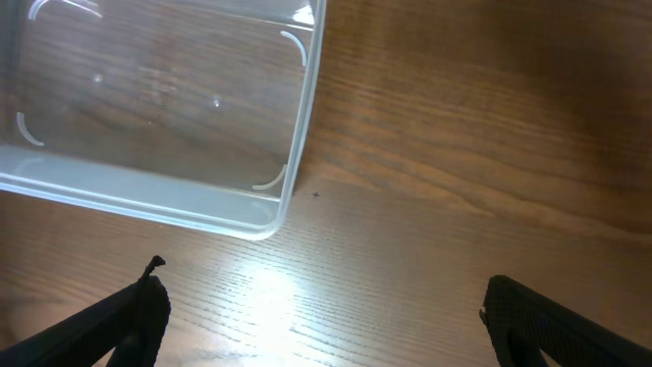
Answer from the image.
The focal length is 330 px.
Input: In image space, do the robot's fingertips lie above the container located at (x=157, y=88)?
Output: no
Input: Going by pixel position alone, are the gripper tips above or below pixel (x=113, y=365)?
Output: above
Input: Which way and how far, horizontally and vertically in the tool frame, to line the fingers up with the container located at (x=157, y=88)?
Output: left 159 mm, up 23 mm
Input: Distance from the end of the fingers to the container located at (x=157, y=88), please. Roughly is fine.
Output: about 296 mm
